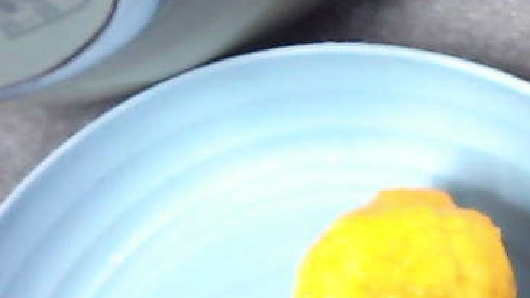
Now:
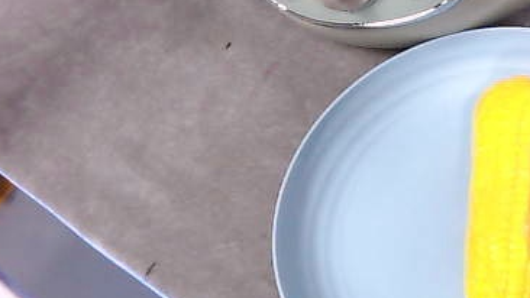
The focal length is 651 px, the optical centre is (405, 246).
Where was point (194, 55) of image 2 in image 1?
out of view
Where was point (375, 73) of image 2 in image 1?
[39, 190]
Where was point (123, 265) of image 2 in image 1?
out of view
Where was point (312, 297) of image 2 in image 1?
out of view
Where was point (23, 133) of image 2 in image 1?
out of view
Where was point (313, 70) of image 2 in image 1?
out of view
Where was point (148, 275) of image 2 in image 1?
out of view
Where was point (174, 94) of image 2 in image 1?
out of view
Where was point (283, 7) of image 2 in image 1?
out of view
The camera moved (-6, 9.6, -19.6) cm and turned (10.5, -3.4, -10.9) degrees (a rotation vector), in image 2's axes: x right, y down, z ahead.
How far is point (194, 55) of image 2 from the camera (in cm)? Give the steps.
Same point in image 1: out of view, so can't triangulate
Depth ≈ 43.8 cm
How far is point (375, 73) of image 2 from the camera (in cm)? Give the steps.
Same point in image 1: (39, 190)
Lens distortion: small
Corrected for the turn = (39, 190) rotated by (-10.5, 3.4, 10.9) degrees = (96, 247)
Parallax in x = 96 - 375 = -279 px
Pixels from centre = 96 - 405 = -309 px
Depth = (focal length * move right - pixels from centre * move ahead) / parallax = (651 * (-6) - (-309) * (-19.6)) / (-279) = (-3906 - 6056.4) / (-279) = -9962.4 / (-279) = 35.7 cm
